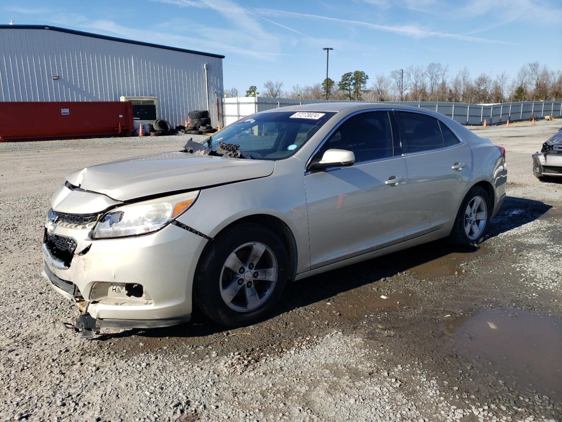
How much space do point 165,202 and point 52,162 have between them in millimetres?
12750

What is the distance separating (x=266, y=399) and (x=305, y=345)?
67cm

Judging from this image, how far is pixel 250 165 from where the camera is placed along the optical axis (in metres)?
3.55

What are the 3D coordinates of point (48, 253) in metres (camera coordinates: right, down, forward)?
(-1.71, 0.31, 3.42)

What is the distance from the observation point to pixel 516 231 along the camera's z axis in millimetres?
6176

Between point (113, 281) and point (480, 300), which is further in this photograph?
point (480, 300)

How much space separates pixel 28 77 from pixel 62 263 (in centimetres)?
2719

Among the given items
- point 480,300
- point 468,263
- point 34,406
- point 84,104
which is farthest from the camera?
point 84,104

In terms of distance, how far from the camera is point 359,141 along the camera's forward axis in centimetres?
425

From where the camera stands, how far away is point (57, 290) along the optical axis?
3.35m

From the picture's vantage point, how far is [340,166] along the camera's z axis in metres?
3.90

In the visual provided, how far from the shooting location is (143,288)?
3.01 m

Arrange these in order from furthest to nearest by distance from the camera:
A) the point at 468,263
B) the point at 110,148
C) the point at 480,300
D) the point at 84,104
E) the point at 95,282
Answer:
the point at 84,104
the point at 110,148
the point at 468,263
the point at 480,300
the point at 95,282

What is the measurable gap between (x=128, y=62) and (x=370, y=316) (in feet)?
97.2

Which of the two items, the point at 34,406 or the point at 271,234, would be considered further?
the point at 271,234

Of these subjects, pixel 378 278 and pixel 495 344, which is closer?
pixel 495 344

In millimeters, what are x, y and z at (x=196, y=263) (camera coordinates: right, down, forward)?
(-561, 353, 3109)

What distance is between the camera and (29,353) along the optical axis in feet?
10.2

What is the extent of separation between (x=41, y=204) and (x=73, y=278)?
17.1 feet

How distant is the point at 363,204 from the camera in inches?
159

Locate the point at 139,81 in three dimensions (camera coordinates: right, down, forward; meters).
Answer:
(-9.14, -8.34, 30.19)

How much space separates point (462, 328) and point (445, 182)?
5.89ft

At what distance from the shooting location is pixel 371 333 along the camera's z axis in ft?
11.1
